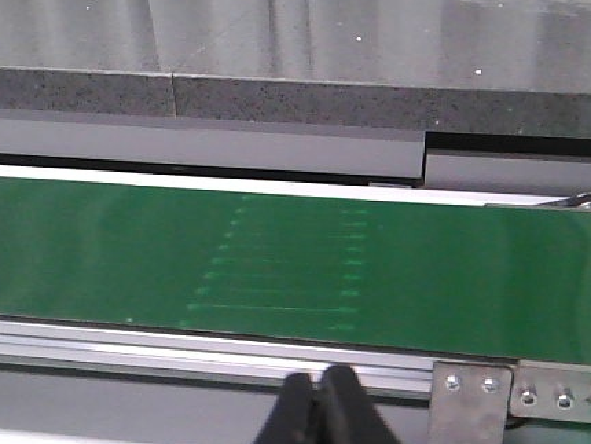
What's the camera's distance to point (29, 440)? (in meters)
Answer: Its depth is about 0.344m.
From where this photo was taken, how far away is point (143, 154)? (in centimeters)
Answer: The depth is 64.6cm.
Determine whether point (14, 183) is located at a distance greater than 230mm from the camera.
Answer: Yes
